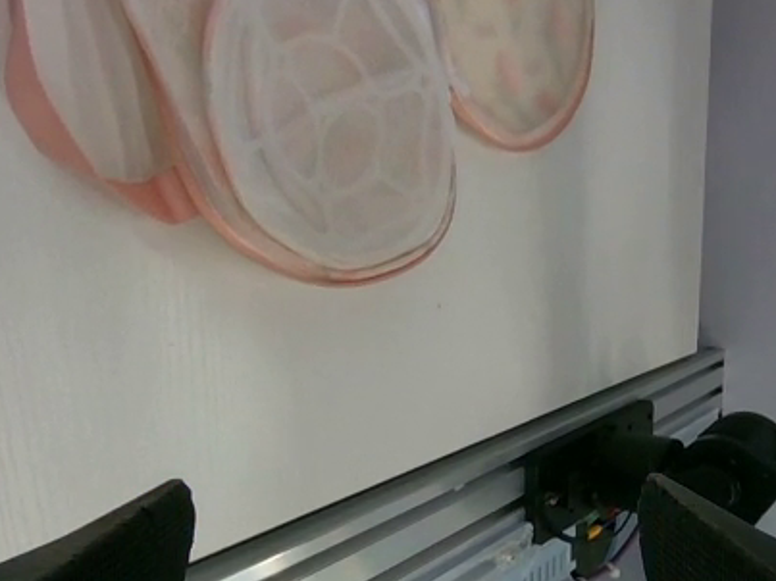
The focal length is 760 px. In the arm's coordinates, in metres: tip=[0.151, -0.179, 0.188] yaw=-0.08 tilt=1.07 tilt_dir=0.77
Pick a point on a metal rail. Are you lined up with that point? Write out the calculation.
Metal rail: pixel (368, 547)
Spot straight below the gripper: (16, 397)
Offset right in the image ≈ 0.179 m
Offset up in the image ≈ -0.107 m
Image right, in the arm's axes = (cos(yaw), sin(yaw)) = (cos(-0.08), sin(-0.08)) = (0.997, -0.080)
Image up, in the arm's axes = (-sin(yaw), cos(yaw)) = (0.080, 0.997)
Move = offset right × image right + offset up × image up = 0.179 × (0.997, -0.080) + (-0.107) × (0.080, 0.997) = (0.170, -0.121) m
Goal = tip + move = (0.151, -0.179) + (0.170, -0.121) = (0.321, -0.300) m
Length of the move = √(0.170² + (-0.121)²) = 0.209 m
Lined up (within 0.02 m)? 0.209 ≥ 0.02, so no
